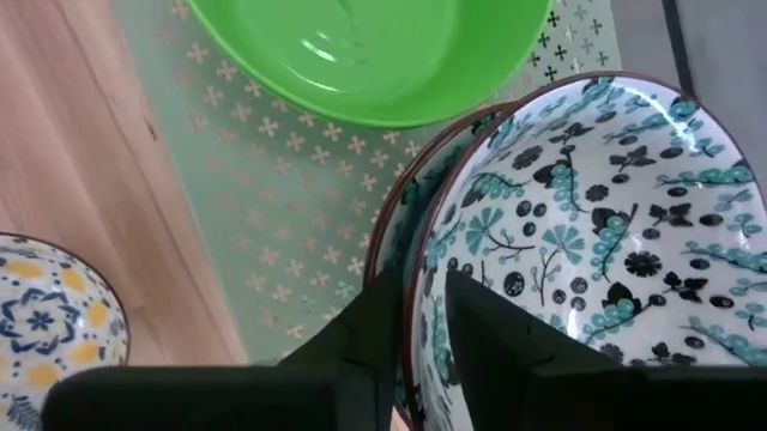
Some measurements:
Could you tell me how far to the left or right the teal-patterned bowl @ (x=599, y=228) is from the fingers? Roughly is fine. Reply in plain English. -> Laterally, the teal-patterned bowl @ (x=599, y=228) lies away from the gripper tips by 0.07 meters right.
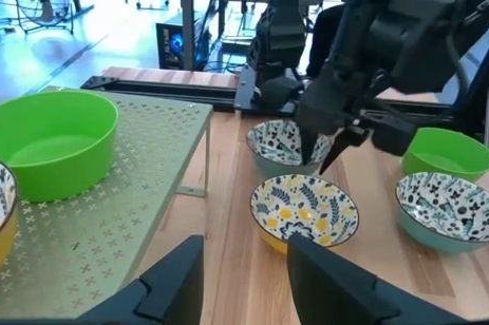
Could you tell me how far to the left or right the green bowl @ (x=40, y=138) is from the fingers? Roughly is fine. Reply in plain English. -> Laterally, the green bowl @ (x=40, y=138) lies away from the gripper tips by 0.18 meters left.
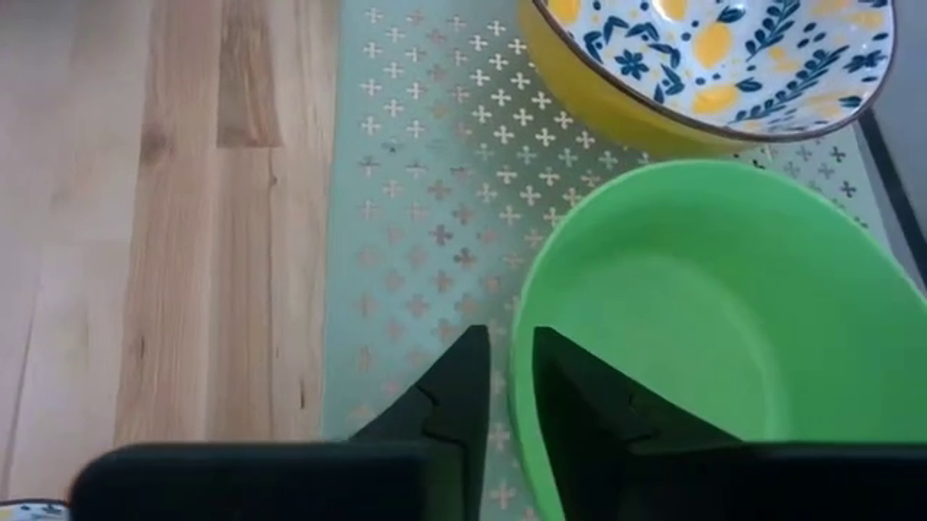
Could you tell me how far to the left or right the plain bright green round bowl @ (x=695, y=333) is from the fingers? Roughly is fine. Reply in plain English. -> Laterally, the plain bright green round bowl @ (x=695, y=333) lies away from the gripper tips by 0.06 meters right.
